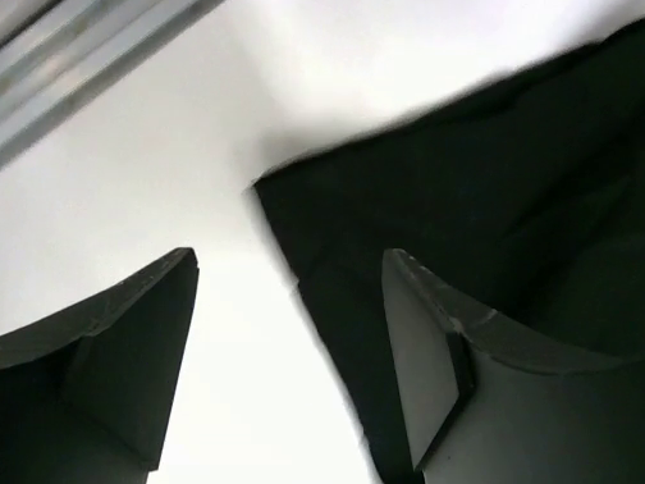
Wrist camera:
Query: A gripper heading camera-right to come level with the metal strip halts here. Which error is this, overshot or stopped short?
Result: Overshot
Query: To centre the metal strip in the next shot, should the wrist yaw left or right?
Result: Left
